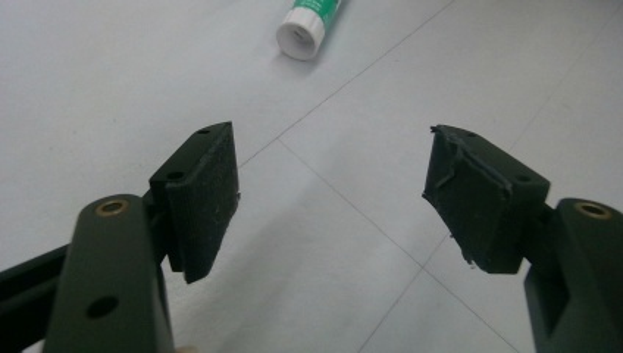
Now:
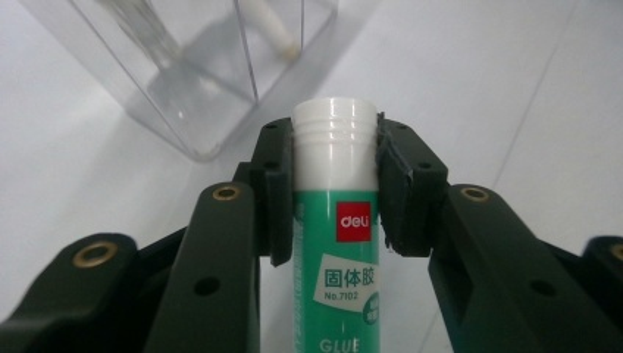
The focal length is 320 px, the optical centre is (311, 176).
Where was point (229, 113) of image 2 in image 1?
out of view
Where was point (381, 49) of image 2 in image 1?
out of view
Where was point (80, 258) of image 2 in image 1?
on the gripper
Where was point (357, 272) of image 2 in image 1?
out of view
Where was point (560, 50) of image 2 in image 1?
out of view
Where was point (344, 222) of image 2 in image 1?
out of view
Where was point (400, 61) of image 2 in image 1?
out of view
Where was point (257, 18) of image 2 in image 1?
out of view
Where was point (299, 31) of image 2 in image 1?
out of view
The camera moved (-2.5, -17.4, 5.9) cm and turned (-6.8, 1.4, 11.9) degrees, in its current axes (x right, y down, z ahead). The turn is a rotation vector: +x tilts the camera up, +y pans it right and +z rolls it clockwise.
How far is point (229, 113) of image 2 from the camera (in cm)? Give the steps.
Same point in image 1: out of view, so can't triangulate
Estimated depth ≈ 15.6 cm
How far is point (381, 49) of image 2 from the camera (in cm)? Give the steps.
Same point in image 1: out of view, so can't triangulate
Estimated depth ≈ 18.6 cm
